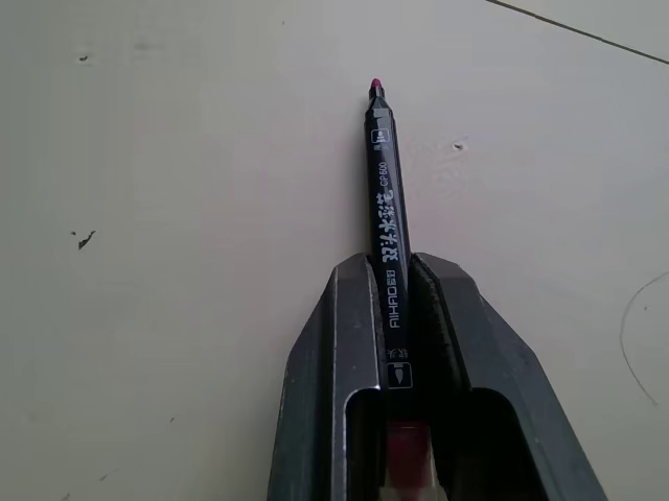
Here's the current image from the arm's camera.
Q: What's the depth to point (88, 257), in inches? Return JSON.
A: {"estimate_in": 4.3}
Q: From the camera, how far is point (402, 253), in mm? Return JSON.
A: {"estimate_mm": 94}
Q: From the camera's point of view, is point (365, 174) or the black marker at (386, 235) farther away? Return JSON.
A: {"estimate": "point (365, 174)"}
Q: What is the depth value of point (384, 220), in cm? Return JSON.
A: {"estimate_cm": 9.9}
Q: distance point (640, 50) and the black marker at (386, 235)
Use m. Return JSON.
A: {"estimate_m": 0.129}
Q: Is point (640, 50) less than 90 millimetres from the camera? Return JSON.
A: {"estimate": false}
